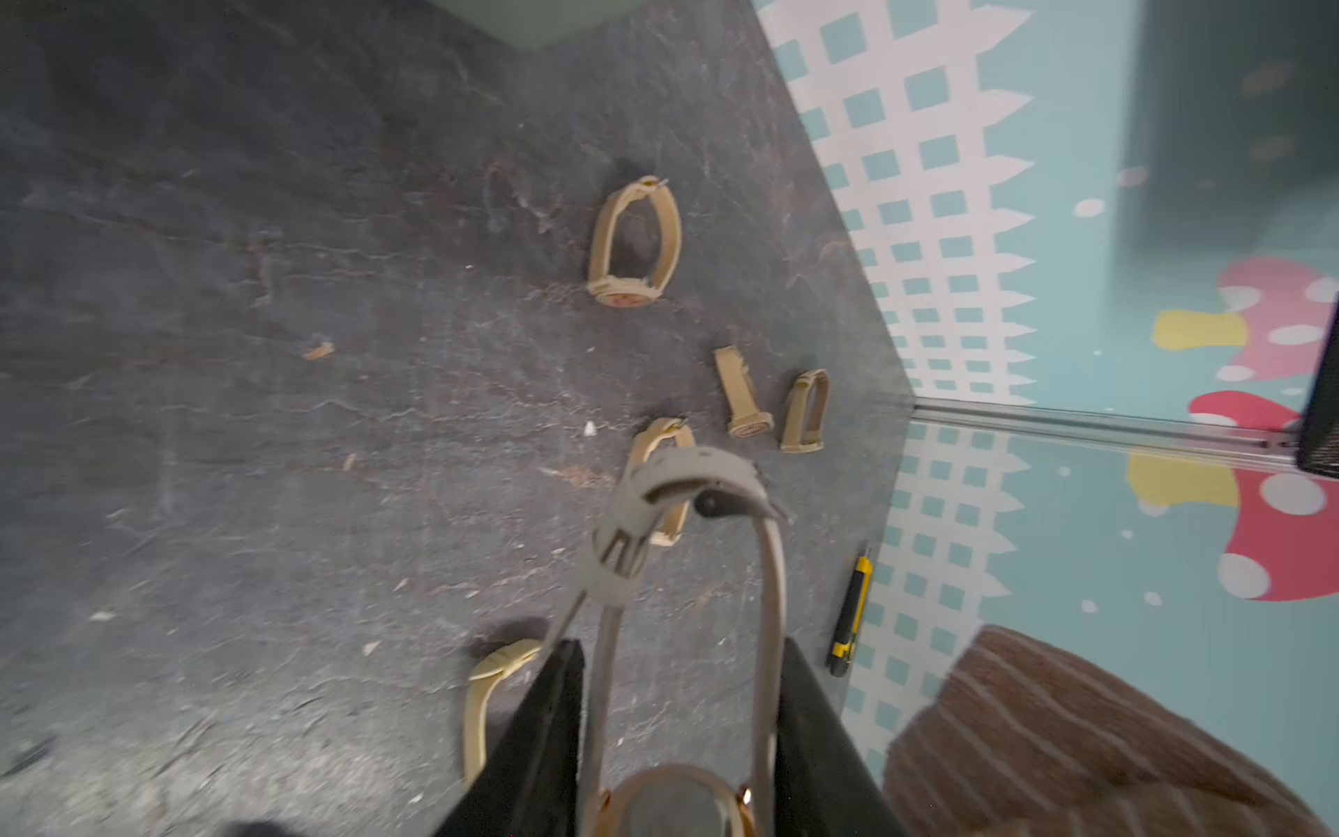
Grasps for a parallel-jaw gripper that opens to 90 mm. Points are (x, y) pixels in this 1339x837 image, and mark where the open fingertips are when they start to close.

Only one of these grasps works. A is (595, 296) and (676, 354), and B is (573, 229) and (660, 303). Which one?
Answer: B

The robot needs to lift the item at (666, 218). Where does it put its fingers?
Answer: [[607, 153], [629, 333]]

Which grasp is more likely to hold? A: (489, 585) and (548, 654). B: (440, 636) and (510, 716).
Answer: B

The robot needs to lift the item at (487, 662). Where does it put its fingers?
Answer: [[460, 646], [504, 686]]

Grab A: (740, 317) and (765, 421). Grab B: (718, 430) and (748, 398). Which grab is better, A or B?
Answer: B

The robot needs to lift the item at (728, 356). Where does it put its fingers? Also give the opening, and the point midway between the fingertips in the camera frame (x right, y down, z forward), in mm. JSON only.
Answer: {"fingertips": [[715, 339], [743, 448]], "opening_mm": 90, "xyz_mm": [41, -7, 350]}

